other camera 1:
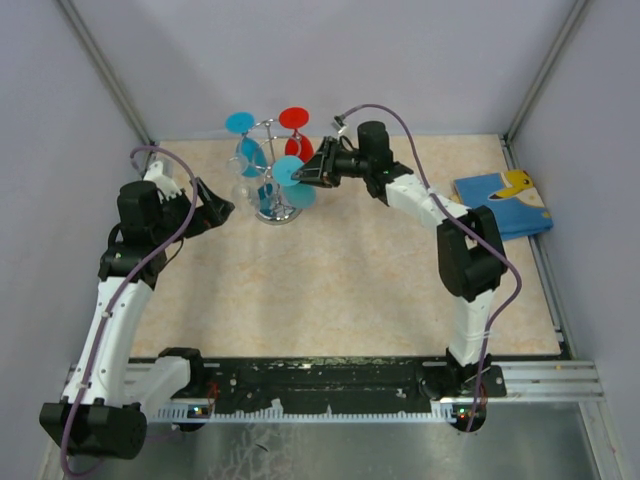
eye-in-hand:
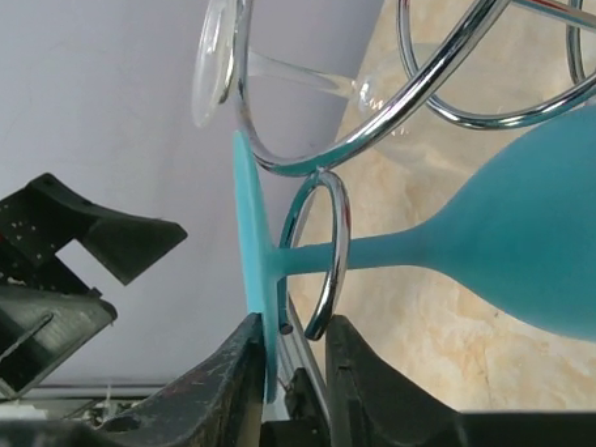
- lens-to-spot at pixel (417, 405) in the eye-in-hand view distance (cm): 8
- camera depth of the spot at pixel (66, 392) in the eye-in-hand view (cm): 82
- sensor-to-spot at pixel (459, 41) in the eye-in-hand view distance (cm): 11
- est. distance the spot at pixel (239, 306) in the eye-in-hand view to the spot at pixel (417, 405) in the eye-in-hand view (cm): 80
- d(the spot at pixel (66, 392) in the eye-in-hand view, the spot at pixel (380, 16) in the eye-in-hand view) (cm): 73
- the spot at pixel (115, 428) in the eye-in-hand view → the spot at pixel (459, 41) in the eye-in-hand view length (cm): 9
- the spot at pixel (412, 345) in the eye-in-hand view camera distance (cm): 47
